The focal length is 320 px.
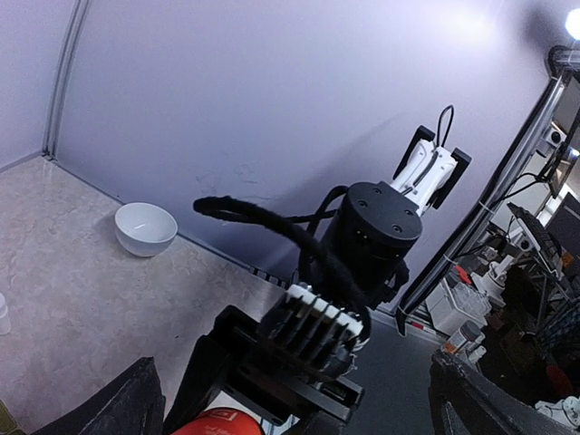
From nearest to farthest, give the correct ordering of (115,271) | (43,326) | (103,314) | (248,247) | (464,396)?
1. (464,396)
2. (43,326)
3. (103,314)
4. (115,271)
5. (248,247)

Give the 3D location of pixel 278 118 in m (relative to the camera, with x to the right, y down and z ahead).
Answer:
(-0.025, -0.197, 0.613)

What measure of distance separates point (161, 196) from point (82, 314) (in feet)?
1.245

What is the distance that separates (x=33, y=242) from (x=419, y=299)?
836 millimetres

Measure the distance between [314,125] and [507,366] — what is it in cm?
286.9

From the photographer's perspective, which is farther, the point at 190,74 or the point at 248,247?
the point at 248,247

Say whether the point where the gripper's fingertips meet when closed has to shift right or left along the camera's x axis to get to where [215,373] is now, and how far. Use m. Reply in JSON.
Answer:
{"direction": "left", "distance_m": 0.043}

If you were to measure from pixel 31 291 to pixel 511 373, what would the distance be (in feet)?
10.366

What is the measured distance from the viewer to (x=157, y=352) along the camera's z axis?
410 millimetres

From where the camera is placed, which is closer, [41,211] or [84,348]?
[84,348]

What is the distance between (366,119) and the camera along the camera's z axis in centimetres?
59.1

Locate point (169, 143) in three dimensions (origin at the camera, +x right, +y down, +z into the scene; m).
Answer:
(-0.270, -0.164, 0.661)

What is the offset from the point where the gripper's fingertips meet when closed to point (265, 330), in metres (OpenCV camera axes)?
(-0.010, -0.010, 0.017)

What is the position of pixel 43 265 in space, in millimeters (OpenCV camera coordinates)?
(-408, 79, 413)

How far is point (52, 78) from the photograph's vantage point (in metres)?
0.575

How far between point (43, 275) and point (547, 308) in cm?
408.3

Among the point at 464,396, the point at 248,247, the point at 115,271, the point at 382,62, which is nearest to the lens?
the point at 464,396

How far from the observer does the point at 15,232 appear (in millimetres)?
424

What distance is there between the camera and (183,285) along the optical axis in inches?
21.54

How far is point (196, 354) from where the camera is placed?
0.162 m

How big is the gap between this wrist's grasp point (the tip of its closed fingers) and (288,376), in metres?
0.076

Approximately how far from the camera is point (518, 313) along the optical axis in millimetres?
2838

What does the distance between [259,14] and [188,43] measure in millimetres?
156

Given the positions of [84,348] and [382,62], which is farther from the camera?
[382,62]

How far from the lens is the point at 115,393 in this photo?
0.224 feet

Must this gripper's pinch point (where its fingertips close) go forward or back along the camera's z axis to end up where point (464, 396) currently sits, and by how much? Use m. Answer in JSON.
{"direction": "back", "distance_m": 0.023}

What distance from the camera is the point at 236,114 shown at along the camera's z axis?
0.619 metres
